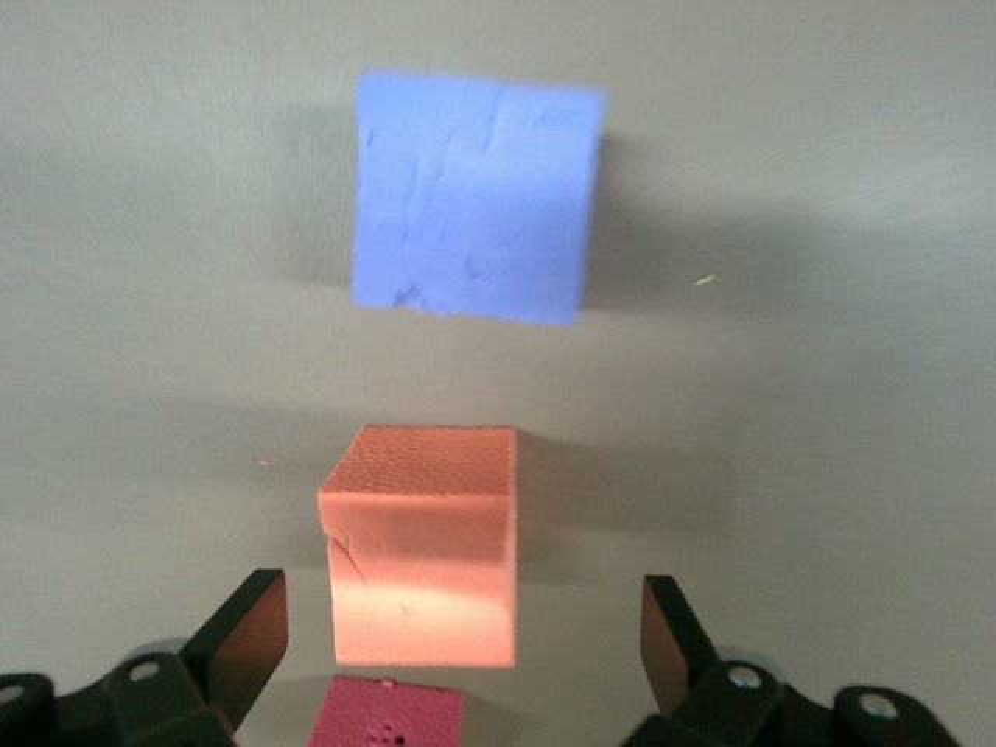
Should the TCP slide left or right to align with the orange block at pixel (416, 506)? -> left
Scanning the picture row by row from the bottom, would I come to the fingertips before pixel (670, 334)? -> yes
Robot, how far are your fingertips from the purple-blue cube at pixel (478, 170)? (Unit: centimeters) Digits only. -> 12
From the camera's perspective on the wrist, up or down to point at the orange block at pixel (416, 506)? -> up
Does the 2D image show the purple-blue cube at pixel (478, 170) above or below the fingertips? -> above
